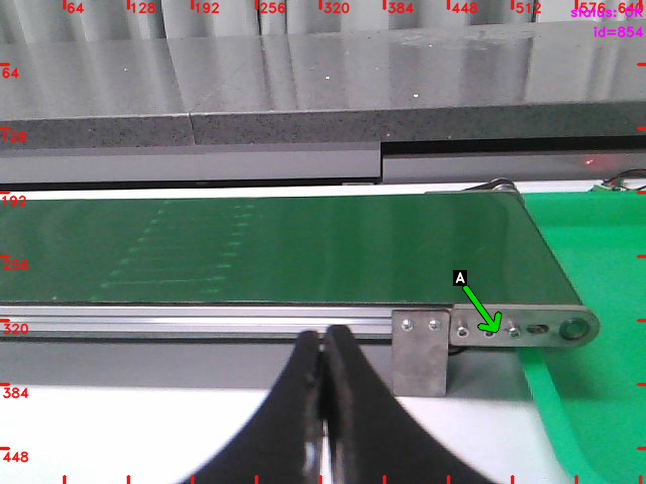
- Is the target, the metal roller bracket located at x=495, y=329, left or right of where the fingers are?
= right
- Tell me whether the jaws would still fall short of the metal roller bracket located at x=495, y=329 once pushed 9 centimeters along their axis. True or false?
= true
